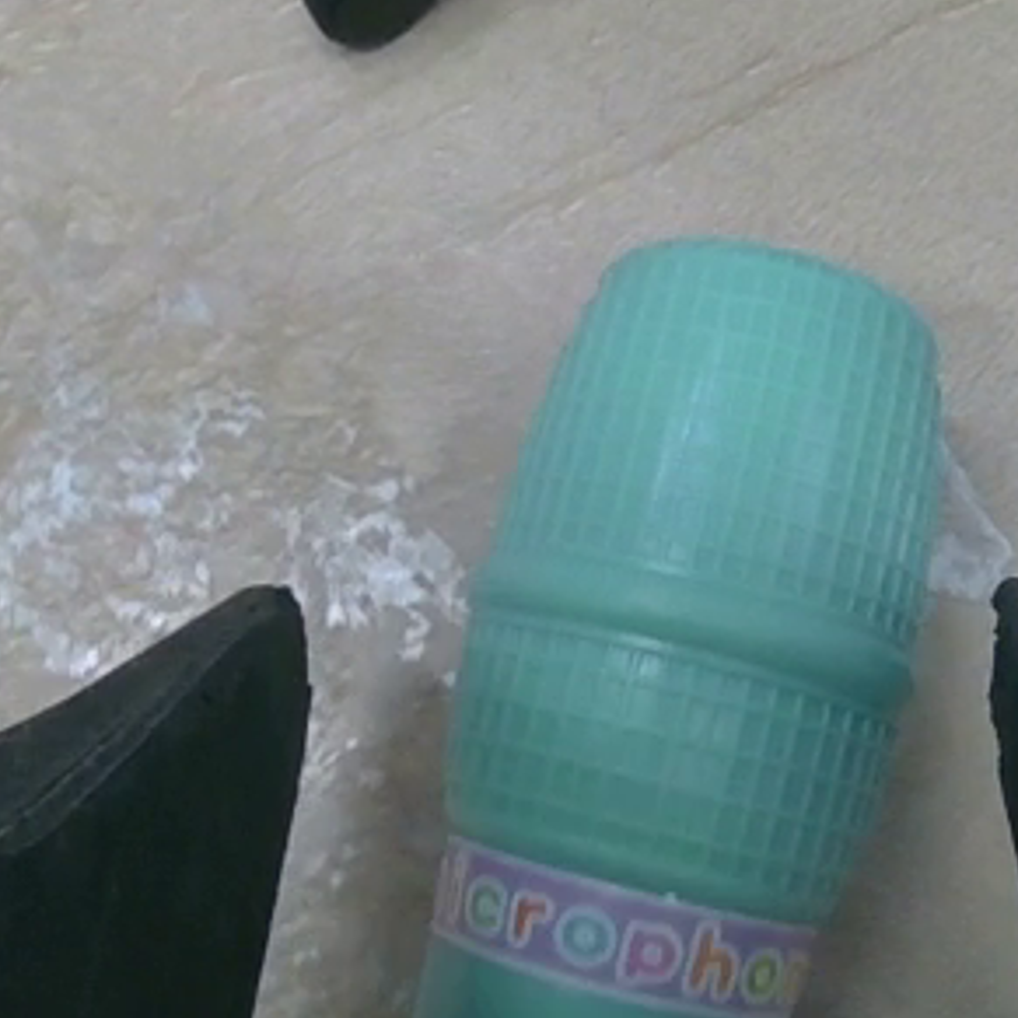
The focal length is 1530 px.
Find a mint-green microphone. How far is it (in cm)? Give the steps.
Position in the image: (708, 564)
Edges: (452, 731), (876, 803)
Size in the image = sqrt((876 - 452)^2 + (803 - 731)^2) = 430 px
Real size ≈ 4.0 cm
Depth = focal length * real size / size in the image = 1530 * 4.0 / 430 = 14.2 cm
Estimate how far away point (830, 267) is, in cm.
14.8
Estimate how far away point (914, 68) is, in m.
0.195
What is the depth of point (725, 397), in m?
0.140
